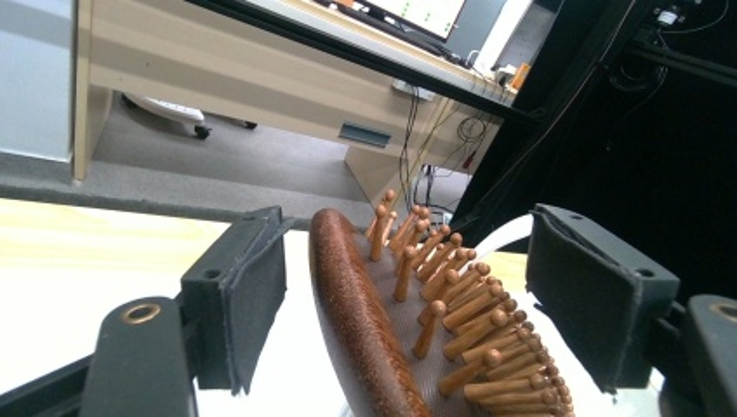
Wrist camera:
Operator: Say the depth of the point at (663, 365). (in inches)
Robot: 2.6 in
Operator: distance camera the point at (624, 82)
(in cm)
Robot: 121.6 cm
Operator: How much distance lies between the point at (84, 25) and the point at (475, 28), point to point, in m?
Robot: 4.356 m
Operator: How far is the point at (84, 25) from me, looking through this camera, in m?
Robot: 0.962 m
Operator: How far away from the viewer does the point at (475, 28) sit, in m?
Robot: 4.458 m
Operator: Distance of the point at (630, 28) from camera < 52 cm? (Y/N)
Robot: N
